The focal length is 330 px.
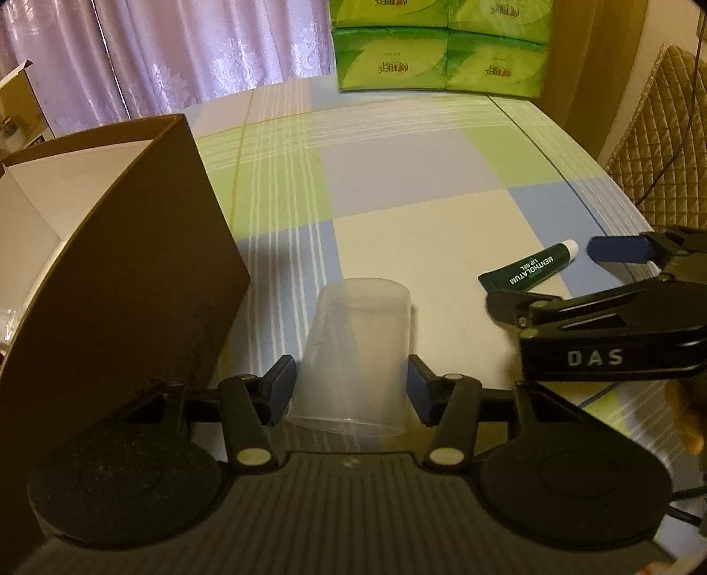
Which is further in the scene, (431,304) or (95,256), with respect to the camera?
(431,304)

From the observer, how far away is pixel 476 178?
25.3cm

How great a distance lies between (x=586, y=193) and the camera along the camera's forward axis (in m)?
0.24

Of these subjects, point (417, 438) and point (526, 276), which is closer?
point (417, 438)

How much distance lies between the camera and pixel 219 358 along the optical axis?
6.95 inches

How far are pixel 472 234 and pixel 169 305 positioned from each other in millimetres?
193

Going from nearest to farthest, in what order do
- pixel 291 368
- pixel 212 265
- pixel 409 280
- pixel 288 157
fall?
pixel 291 368 → pixel 212 265 → pixel 409 280 → pixel 288 157

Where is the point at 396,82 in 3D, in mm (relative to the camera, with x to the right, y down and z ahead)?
(54, -239, 340)

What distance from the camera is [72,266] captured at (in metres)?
0.07

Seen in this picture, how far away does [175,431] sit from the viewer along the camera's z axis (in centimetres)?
6.4

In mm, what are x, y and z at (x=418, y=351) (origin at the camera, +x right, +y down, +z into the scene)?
(37, 38, 175)

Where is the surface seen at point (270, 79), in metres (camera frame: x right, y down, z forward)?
(-0.310, -0.774, 1.059)

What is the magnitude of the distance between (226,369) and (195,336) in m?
0.03

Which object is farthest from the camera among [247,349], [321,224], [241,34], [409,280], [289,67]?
[289,67]

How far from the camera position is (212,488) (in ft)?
0.16

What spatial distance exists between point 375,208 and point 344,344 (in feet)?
0.42

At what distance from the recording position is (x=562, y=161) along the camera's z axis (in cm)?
27.1

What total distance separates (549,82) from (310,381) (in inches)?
26.33

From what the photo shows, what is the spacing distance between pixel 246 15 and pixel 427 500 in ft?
4.27

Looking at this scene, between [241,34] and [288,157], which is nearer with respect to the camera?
[288,157]

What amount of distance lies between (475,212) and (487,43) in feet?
0.80

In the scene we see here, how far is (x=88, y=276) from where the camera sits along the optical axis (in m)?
0.08

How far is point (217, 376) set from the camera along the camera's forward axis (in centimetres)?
17.0
